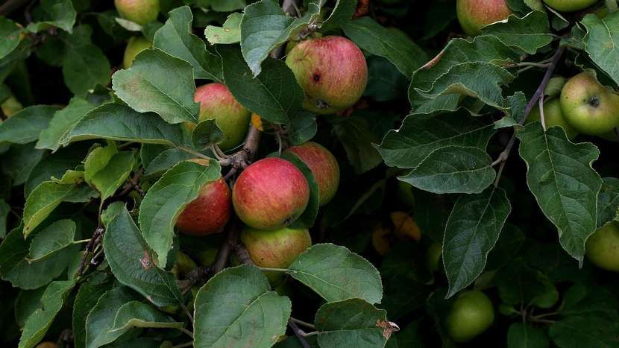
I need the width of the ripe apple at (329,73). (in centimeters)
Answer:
About 6.9 centimeters.
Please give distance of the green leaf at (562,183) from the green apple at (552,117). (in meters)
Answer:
About 0.092 meters.
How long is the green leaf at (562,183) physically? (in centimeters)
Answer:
About 11.6 centimeters.
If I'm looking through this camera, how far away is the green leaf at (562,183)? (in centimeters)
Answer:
About 82.9 centimeters.
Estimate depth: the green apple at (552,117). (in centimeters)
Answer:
About 90.1 centimeters.
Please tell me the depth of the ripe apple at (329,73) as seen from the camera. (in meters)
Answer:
About 0.894 meters.
